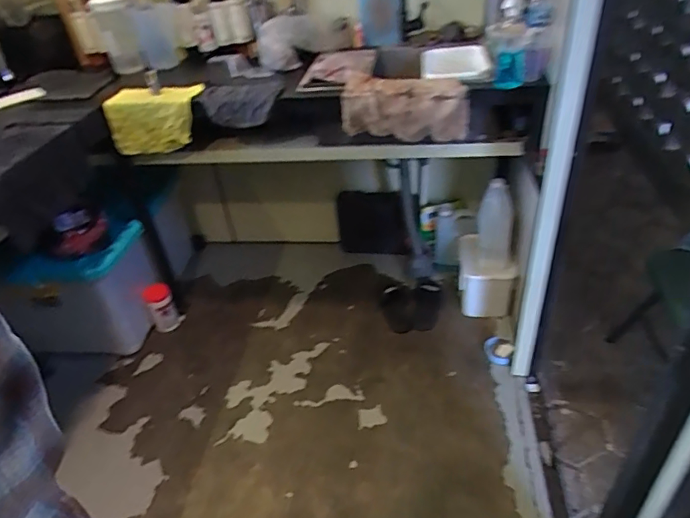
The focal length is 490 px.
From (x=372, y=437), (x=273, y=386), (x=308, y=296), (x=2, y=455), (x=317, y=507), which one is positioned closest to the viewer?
(x=2, y=455)

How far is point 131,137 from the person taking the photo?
5.075 ft

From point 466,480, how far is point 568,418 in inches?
19.58

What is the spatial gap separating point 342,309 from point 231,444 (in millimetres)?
689

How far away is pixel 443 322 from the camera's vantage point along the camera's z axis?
1919 mm

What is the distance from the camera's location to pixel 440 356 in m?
1.819

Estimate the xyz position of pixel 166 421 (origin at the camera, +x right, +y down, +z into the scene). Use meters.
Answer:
(-0.608, 0.551, 1.679)

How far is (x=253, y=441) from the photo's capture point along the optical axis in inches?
63.16

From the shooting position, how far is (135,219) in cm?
177.9

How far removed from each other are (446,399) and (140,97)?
142.7cm

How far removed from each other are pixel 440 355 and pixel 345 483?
0.585 meters

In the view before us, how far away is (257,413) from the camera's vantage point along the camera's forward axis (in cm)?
168.2

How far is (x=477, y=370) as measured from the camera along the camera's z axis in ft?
5.721

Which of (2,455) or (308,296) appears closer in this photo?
(2,455)

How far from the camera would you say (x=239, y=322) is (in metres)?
2.123

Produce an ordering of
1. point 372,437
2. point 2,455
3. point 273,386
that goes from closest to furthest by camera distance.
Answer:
point 2,455, point 372,437, point 273,386

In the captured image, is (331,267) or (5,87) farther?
(331,267)

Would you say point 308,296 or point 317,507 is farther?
point 308,296

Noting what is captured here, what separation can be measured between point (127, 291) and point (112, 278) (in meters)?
0.078

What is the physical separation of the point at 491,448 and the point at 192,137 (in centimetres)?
134.5

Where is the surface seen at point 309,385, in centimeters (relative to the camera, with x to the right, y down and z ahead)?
(-12.7, 45.1, 176.1)

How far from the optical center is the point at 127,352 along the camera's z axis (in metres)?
1.877

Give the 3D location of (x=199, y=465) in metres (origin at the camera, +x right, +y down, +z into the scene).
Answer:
(-0.452, 0.639, 1.532)
